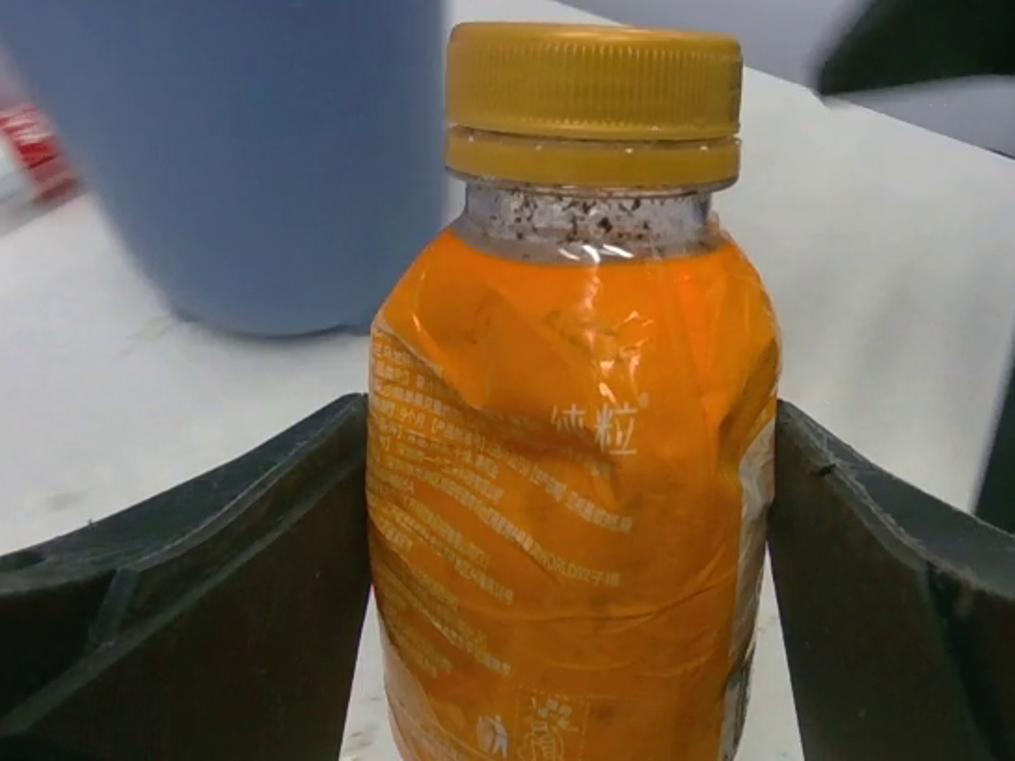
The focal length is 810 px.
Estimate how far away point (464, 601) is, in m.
0.108
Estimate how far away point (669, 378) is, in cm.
9.4
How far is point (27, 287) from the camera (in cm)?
52.5
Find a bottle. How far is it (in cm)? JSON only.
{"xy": [570, 415], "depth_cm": 9.2}
